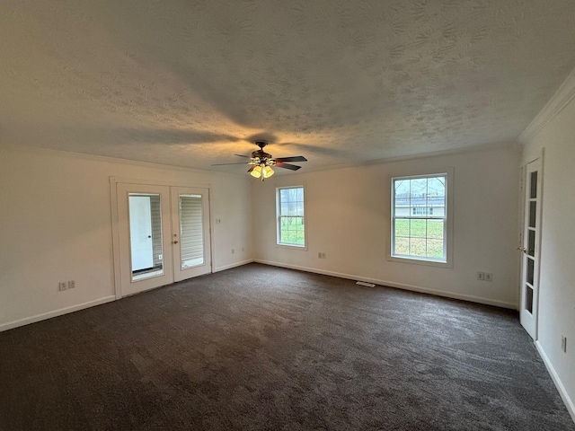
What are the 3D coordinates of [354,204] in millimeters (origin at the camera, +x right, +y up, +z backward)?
(1350, 226, -4898)

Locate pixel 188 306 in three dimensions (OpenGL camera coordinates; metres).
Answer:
(-1.55, -1.42, -3.79)

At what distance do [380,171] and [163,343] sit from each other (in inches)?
169

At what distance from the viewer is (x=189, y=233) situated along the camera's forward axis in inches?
203

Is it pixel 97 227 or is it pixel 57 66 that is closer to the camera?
pixel 57 66

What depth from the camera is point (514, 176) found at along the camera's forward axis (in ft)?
11.3

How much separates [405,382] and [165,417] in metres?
1.95

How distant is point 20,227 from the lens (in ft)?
10.6

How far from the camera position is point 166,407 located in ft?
6.19

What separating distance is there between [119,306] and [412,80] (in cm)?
476

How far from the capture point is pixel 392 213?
449 cm

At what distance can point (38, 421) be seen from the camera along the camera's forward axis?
1771 mm

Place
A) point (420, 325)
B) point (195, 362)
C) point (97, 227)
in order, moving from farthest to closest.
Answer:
1. point (97, 227)
2. point (420, 325)
3. point (195, 362)

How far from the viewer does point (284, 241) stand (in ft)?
20.2

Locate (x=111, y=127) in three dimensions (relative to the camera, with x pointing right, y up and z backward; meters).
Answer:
(-1.85, 0.92, -2.55)

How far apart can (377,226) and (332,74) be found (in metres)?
3.53

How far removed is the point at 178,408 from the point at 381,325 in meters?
2.37

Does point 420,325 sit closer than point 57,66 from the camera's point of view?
No

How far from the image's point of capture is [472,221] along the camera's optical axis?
3.76 metres

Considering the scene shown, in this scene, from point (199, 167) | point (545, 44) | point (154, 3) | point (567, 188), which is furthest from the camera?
point (199, 167)

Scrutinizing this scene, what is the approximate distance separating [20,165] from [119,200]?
1.23 m

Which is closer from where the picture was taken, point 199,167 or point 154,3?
point 154,3

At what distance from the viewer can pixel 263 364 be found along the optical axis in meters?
2.39
